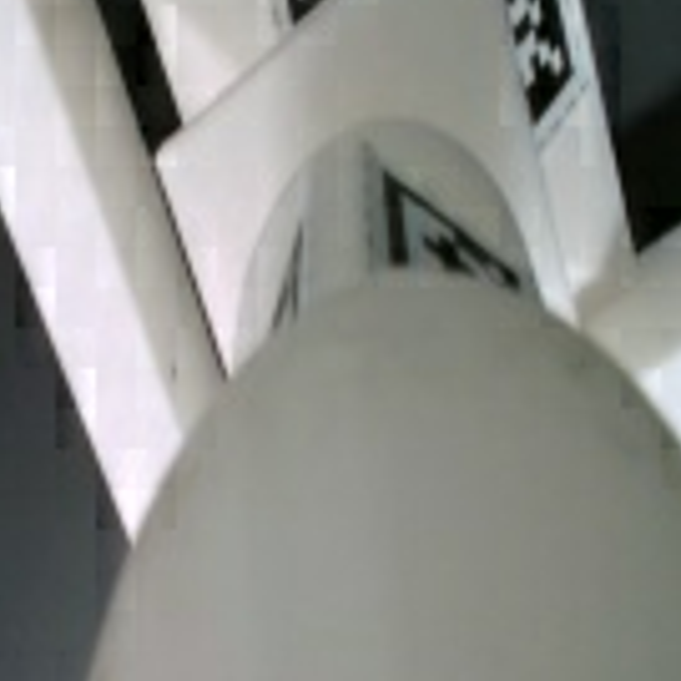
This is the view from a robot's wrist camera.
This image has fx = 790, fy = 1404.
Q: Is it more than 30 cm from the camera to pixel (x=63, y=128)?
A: Nope.
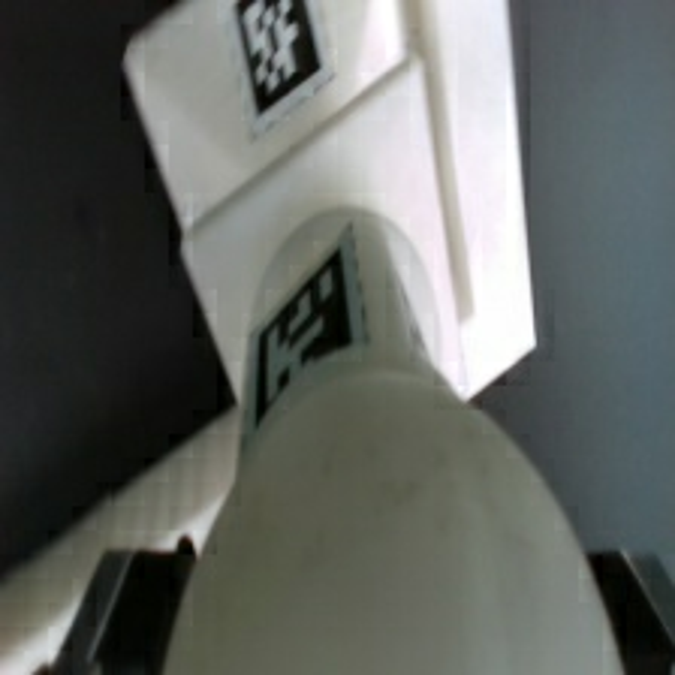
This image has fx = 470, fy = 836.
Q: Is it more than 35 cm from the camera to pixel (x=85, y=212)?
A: Nope.
